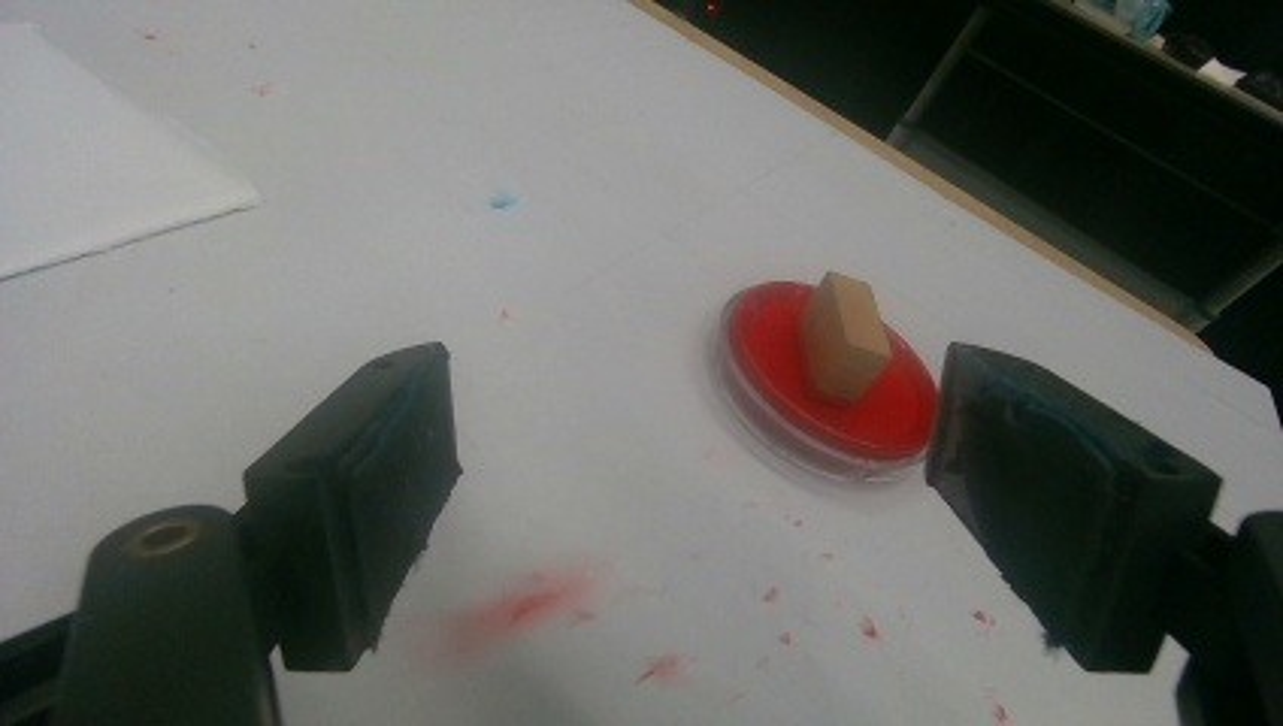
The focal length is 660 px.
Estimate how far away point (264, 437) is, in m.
0.144
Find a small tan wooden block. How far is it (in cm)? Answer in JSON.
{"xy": [842, 337], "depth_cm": 18.6}
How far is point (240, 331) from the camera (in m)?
0.161
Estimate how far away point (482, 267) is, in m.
0.210
